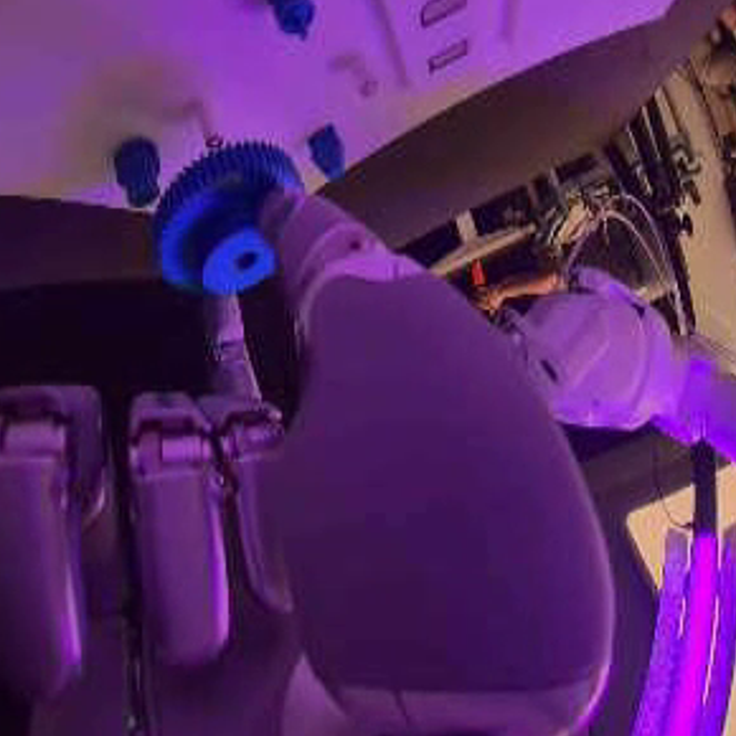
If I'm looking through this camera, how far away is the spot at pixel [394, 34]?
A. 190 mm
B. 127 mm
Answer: B
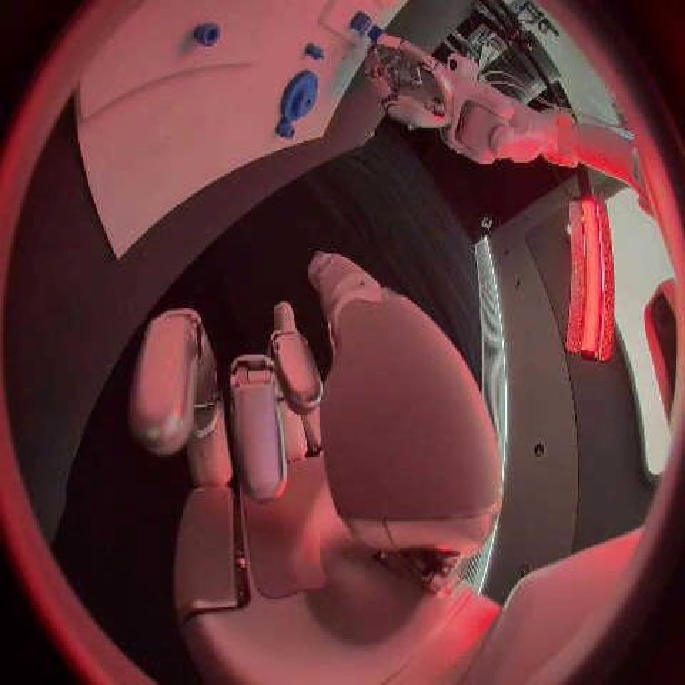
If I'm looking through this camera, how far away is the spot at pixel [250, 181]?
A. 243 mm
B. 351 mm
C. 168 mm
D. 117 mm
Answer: A
